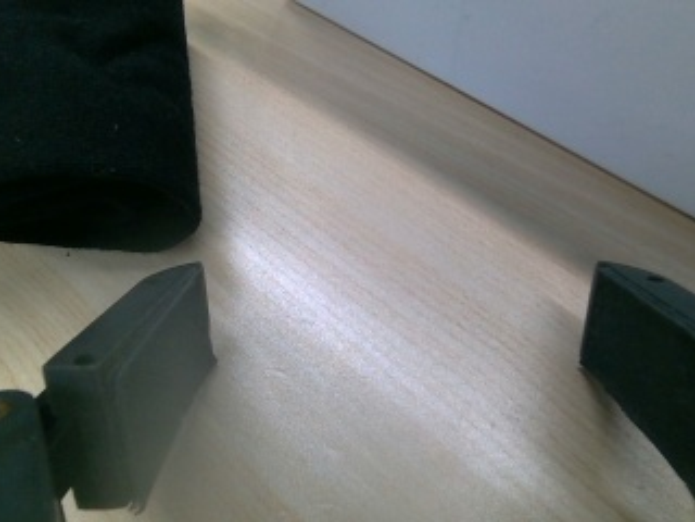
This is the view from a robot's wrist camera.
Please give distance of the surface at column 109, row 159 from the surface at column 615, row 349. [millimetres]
About 96 mm apart.

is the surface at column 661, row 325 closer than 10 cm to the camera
yes

